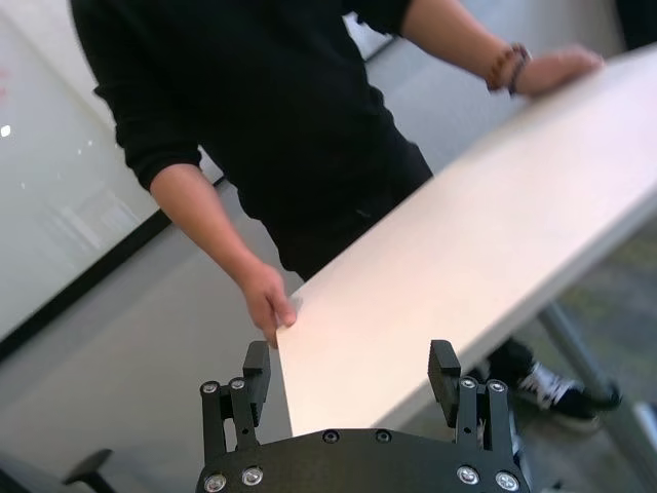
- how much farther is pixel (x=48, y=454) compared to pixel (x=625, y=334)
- ~26.7cm
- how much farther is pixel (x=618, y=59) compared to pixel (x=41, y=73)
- ~34.7cm
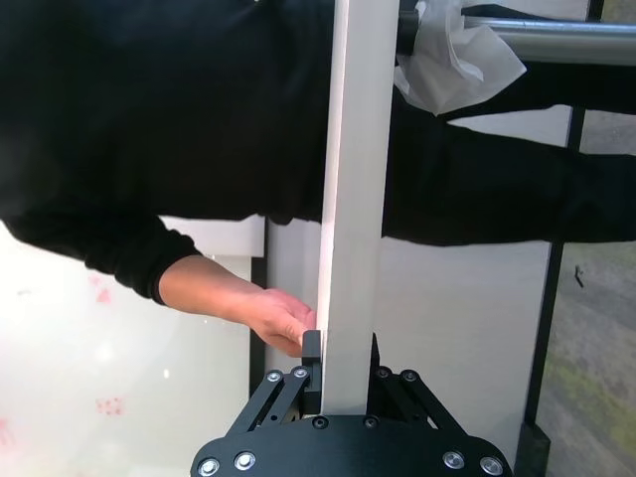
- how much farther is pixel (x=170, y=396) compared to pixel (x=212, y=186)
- ~83.1cm
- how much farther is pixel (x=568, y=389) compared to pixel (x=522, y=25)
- ~94.6cm
